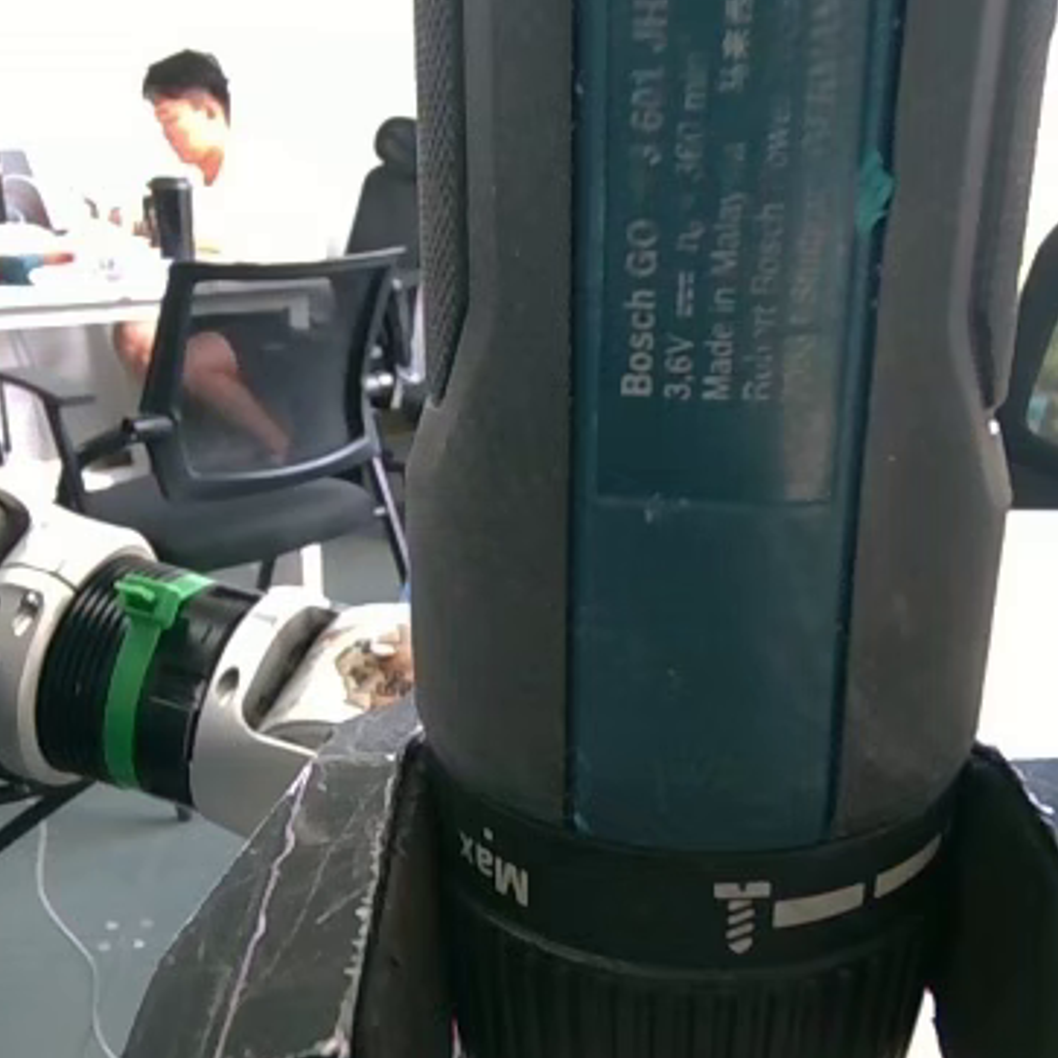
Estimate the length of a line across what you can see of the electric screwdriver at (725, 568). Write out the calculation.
Physical size: about 3.5 cm
Edge pixels: (414, 565), (994, 571)
Apparent size = sqrt((994 - 414)^2 + (571 - 565)^2) = 580 px
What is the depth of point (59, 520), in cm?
27.8
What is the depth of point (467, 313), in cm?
6.4
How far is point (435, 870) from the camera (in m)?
0.079
